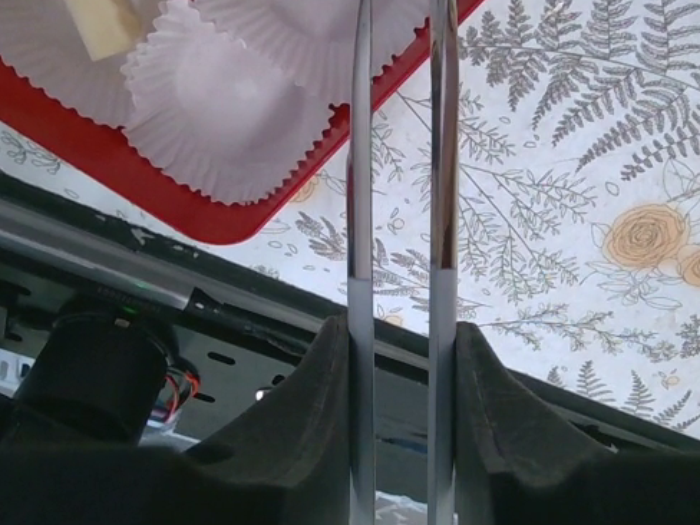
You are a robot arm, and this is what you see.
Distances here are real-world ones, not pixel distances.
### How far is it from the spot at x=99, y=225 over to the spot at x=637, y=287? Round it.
approx. 28 centimeters

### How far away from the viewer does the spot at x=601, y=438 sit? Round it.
approx. 39 centimeters

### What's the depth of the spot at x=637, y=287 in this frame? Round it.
approx. 31 centimeters

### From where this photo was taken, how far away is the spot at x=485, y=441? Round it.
approx. 8 centimeters

